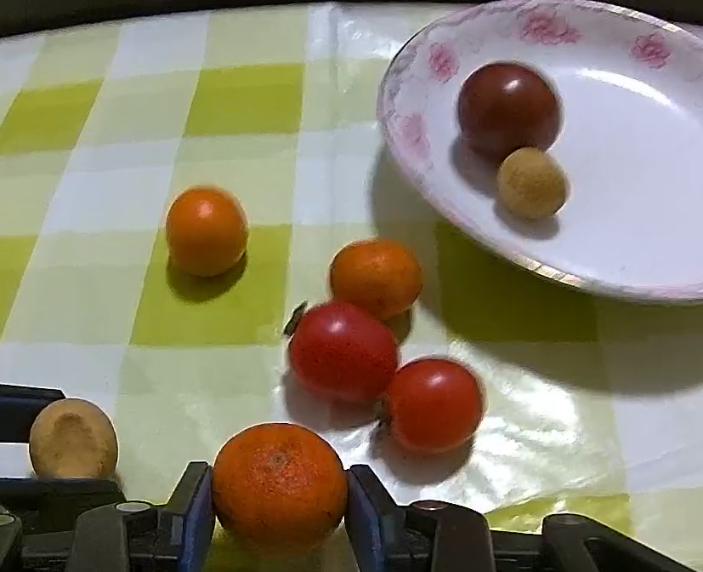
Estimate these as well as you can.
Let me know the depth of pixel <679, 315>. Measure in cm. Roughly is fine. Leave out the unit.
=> 21
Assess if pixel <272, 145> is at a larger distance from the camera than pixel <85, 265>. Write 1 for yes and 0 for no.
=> 1
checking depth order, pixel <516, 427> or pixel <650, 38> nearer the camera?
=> pixel <516, 427>
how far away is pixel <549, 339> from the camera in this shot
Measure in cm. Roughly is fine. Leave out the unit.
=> 21
